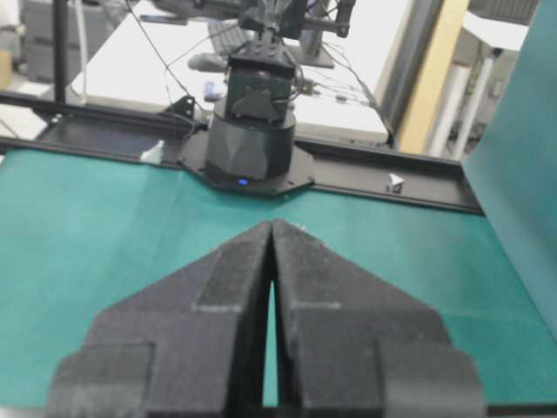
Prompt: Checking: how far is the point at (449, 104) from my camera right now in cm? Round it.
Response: About 197 cm from the camera.

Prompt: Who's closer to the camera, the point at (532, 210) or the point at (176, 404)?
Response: The point at (176, 404) is closest.

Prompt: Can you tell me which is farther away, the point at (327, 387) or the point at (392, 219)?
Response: My answer is the point at (392, 219).

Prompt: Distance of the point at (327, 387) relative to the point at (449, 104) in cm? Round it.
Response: Straight line: 203 cm.

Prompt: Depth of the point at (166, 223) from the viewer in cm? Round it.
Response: Depth: 67 cm.

